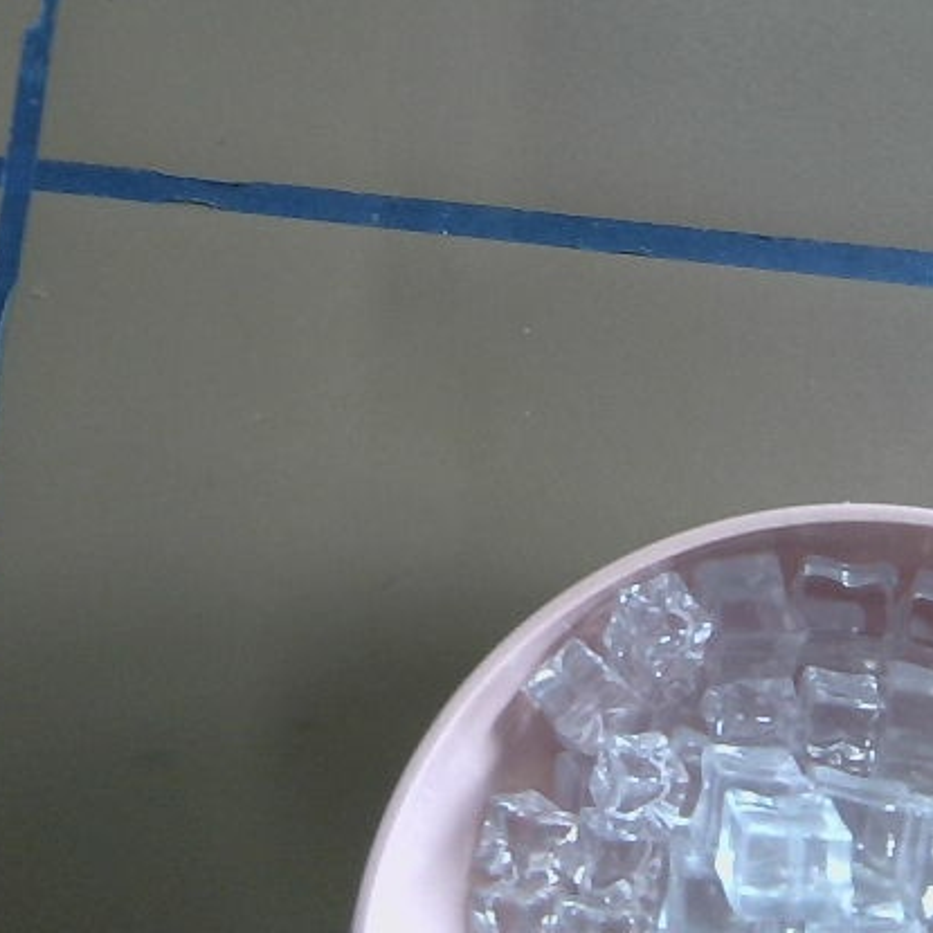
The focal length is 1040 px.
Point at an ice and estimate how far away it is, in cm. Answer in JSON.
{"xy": [587, 702], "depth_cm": 25.1}
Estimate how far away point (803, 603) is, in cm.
25.1
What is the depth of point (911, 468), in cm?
29.8
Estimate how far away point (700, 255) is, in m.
0.30
